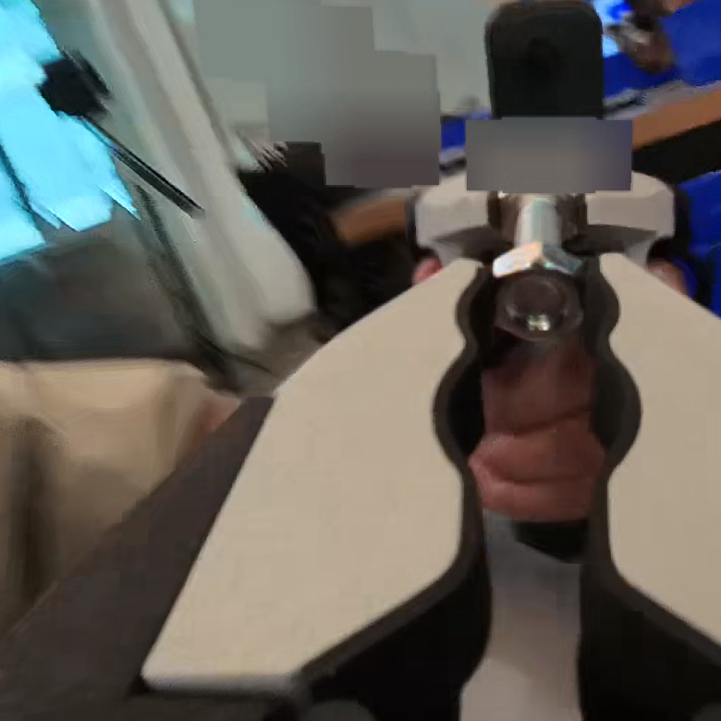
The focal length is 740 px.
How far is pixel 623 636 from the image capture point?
68mm

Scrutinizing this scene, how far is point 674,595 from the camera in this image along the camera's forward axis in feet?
0.21

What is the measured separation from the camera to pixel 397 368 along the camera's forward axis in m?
0.10

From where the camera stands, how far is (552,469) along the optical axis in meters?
0.23

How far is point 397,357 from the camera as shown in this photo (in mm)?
103

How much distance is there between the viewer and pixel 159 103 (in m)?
5.21

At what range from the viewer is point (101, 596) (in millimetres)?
79
